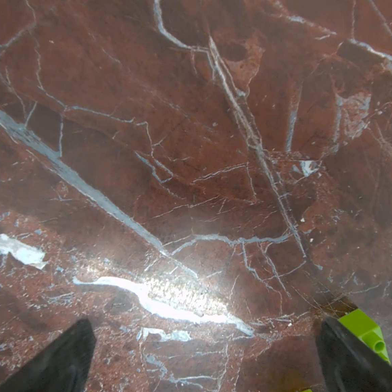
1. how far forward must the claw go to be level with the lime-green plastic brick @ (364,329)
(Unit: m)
0.042 m.
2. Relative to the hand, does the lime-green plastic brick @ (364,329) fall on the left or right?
Right.
